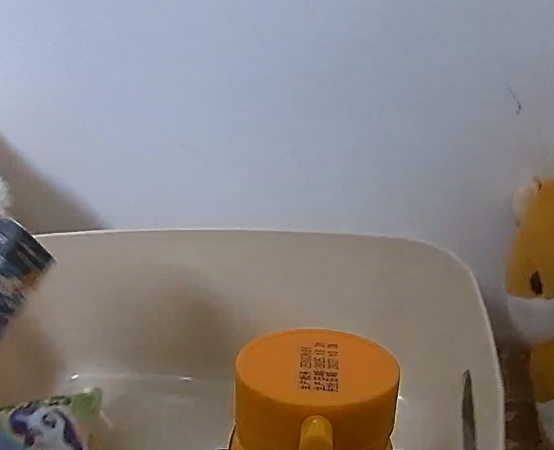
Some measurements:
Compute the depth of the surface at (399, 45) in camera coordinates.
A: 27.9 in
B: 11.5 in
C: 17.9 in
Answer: B
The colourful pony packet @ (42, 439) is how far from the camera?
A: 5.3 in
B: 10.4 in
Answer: B
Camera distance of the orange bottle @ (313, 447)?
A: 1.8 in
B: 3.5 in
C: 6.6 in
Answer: B
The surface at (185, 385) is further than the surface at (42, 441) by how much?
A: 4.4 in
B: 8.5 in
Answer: A
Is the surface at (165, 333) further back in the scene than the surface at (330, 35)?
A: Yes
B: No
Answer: A
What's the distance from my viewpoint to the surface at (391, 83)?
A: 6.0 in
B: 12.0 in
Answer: B
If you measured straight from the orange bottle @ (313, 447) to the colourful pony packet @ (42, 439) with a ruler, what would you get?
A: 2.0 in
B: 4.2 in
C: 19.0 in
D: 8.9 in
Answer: D
